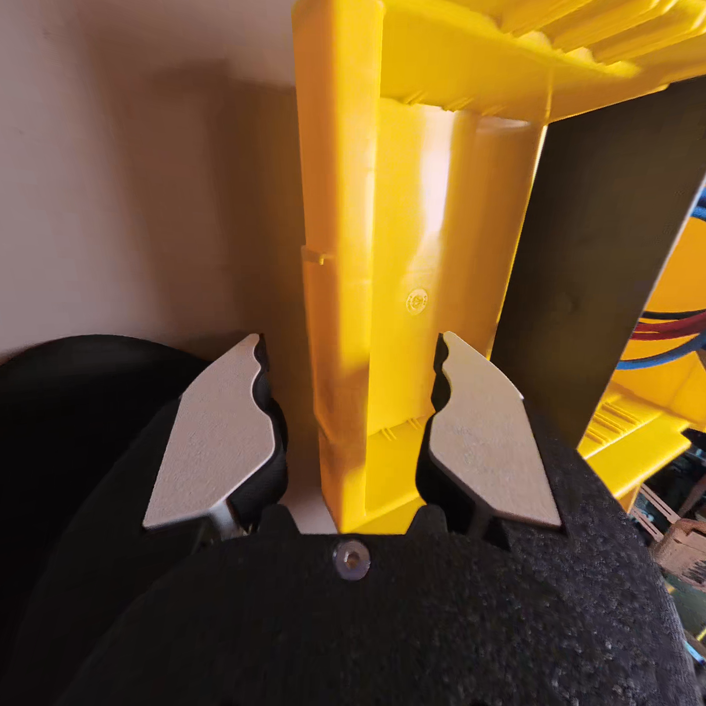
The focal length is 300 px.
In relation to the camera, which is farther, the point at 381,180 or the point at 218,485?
the point at 381,180

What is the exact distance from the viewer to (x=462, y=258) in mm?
180

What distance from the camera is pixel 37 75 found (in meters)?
0.08

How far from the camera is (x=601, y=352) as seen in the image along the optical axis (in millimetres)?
160

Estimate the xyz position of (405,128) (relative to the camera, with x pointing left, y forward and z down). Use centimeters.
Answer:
(-2.3, 13.1, -9.9)

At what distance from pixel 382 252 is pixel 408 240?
0.055 ft

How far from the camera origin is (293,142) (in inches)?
4.59

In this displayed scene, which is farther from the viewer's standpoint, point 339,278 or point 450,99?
point 450,99

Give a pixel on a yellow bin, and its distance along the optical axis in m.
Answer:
(340, 229), 0.088 m

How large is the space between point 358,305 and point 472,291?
123 mm

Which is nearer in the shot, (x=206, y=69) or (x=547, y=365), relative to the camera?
(x=206, y=69)

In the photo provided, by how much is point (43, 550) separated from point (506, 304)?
0.28 metres

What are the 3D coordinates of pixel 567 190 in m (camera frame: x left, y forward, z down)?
(-0.116, 0.160, -0.088)

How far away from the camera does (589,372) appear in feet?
0.55

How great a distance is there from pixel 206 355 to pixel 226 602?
110mm

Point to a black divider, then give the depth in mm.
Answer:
(573, 267), 165 mm

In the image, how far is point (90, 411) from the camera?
0.11 meters

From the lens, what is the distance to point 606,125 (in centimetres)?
14.1

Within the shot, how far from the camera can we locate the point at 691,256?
8.14 inches
